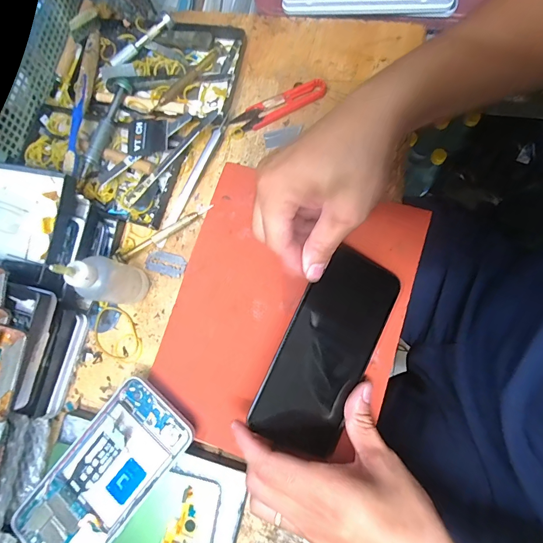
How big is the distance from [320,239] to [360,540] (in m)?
0.195

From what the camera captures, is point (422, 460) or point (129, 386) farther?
point (422, 460)

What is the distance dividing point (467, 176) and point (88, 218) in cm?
83.2

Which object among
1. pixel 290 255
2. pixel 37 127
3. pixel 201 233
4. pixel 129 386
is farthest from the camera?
pixel 37 127

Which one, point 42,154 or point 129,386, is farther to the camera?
point 42,154

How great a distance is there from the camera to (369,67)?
335 mm

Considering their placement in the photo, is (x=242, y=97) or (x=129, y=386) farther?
(x=242, y=97)

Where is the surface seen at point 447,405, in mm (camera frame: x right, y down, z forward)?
(210, 160, 399)

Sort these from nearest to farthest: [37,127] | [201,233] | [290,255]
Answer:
[290,255], [201,233], [37,127]

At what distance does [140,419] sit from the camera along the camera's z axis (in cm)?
29.1

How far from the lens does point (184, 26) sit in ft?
1.145

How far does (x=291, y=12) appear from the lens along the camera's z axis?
373 mm

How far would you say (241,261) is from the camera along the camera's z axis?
322 mm

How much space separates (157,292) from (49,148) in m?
0.197

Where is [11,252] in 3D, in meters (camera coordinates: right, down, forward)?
(-0.239, -0.017, 0.311)

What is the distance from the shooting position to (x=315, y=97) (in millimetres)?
335

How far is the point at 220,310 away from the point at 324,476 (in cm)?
15.8

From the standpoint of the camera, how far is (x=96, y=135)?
33.1 centimetres

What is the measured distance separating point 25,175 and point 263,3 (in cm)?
33.2

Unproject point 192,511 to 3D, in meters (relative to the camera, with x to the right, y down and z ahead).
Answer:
(-0.065, 0.198, 0.280)

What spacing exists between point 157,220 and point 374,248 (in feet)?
0.687

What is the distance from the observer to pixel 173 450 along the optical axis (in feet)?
0.928

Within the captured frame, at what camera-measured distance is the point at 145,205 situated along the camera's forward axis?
0.339m
